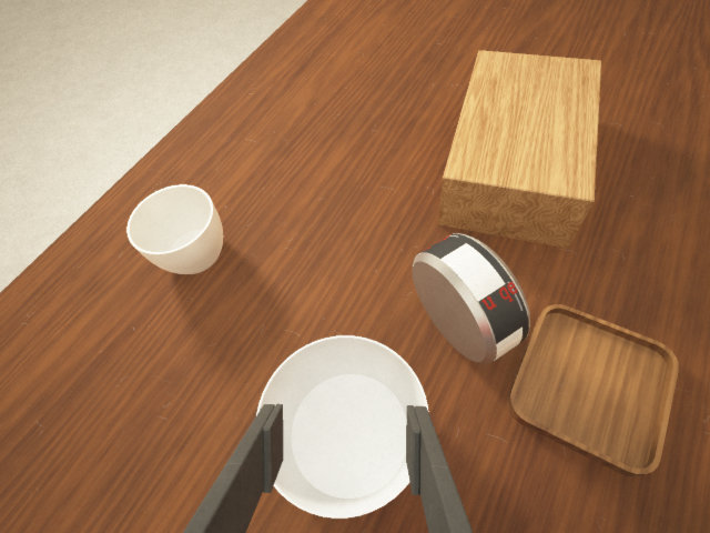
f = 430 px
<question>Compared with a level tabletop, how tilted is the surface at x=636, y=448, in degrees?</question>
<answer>0°.</answer>
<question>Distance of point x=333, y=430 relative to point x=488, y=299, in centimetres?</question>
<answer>14 centimeters.</answer>
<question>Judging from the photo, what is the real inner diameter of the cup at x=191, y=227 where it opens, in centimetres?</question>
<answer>7 centimeters.</answer>
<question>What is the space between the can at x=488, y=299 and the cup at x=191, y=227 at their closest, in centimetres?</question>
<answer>16 centimeters.</answer>
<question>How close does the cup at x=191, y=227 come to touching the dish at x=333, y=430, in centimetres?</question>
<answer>12 centimeters.</answer>
